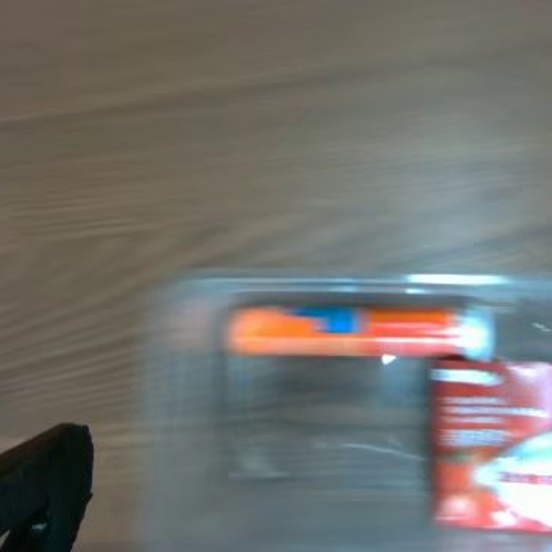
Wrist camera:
Please say if the container at 287,465 is on the left or right of the tool. Answer: Left, no doubt.
Where does the container at 287,465 lie vertically with respect to the gripper's line of approach, according to the wrist camera? Answer: Looks like 0.16 m down.
